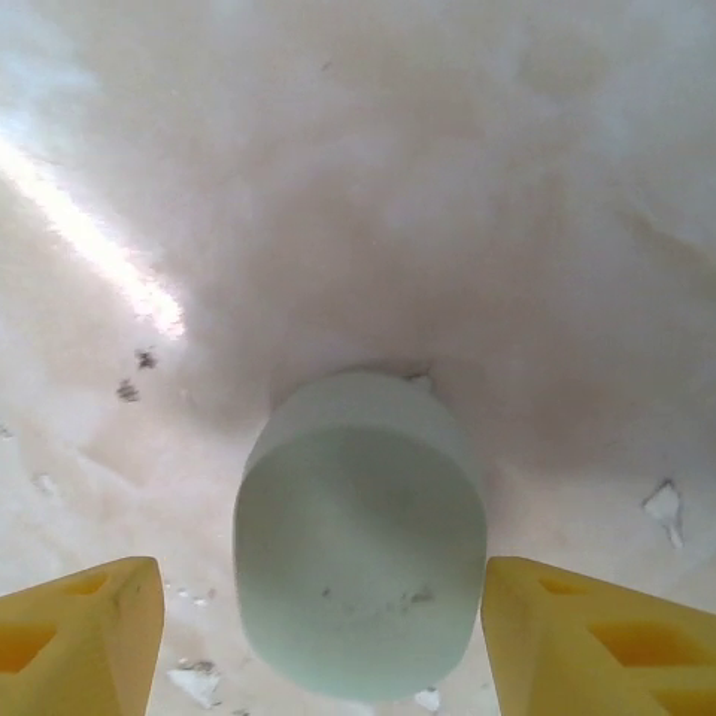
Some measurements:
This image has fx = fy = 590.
Operator: What horizontal-and-vertical displacement aligns the gripper with the mint case at (360, 546)? Round it.
Robot: 1 centimeter to the right, 1 centimeter up.
Operator: Please tell me the depth of the mint case at (360, 546) as seen from the camera. Round it.
Robot: Approx. 9 centimeters.
